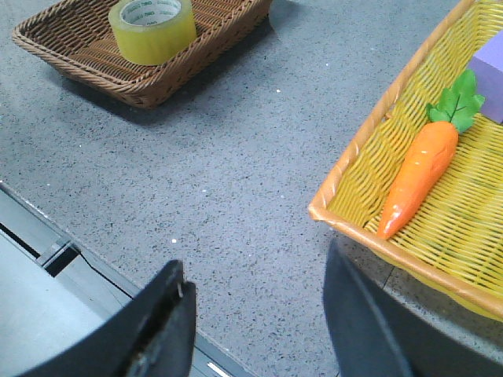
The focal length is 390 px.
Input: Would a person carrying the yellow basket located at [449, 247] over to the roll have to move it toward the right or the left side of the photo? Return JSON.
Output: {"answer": "left"}
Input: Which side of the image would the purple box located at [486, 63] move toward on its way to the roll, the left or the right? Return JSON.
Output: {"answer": "left"}
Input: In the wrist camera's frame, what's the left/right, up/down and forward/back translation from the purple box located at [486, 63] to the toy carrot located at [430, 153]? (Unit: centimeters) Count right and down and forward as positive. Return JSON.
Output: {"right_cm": -6.6, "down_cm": 8.9, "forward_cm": -2.5}
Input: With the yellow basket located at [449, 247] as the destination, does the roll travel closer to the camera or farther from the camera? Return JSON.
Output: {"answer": "closer"}
